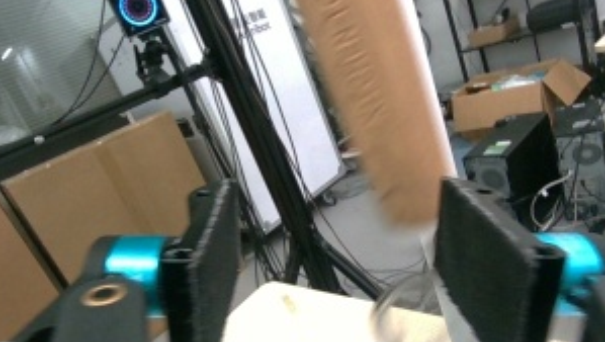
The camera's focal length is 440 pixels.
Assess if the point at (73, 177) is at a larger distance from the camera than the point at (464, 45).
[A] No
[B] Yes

[A] No

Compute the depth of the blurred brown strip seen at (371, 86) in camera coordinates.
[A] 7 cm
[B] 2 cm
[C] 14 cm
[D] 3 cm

[C] 14 cm

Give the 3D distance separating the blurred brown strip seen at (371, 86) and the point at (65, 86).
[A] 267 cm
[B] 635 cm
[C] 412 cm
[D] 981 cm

[A] 267 cm

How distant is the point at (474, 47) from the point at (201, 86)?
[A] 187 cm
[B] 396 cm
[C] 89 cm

[A] 187 cm

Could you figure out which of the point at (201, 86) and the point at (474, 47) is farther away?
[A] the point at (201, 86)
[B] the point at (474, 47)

[B] the point at (474, 47)

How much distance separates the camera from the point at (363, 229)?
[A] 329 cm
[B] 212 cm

[B] 212 cm

